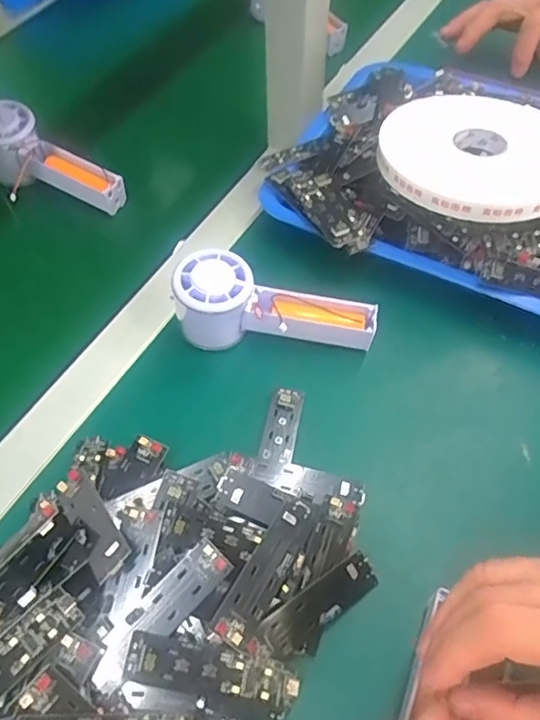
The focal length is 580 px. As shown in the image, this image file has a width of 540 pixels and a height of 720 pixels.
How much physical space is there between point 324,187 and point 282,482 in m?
0.254

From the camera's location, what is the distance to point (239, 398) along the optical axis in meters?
0.454

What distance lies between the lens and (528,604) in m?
0.239

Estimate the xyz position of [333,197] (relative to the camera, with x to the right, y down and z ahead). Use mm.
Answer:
(53, -136, 483)

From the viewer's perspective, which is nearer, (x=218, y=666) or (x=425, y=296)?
(x=218, y=666)

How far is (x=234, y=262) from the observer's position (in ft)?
1.390

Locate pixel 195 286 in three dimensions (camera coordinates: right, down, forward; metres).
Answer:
(-0.053, -0.052, 0.407)

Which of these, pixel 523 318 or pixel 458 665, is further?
pixel 523 318

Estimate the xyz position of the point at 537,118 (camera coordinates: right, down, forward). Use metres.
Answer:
(0.215, -0.194, 0.462)

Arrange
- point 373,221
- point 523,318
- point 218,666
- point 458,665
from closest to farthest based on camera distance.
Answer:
point 458,665 < point 218,666 < point 523,318 < point 373,221

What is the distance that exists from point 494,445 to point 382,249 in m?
0.172

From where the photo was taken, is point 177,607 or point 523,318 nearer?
point 177,607

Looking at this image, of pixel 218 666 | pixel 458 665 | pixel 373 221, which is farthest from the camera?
pixel 373 221

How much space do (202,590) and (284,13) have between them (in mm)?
444

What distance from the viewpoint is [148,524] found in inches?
13.32

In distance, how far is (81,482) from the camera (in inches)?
14.60

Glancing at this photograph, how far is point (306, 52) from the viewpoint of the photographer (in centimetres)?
49.8

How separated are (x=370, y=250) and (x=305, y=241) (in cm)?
5.8

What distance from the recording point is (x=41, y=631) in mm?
294

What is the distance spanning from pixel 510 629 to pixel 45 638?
0.222 metres

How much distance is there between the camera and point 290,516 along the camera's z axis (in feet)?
1.168

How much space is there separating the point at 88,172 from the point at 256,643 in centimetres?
42.0

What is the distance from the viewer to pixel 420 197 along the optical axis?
1.382ft
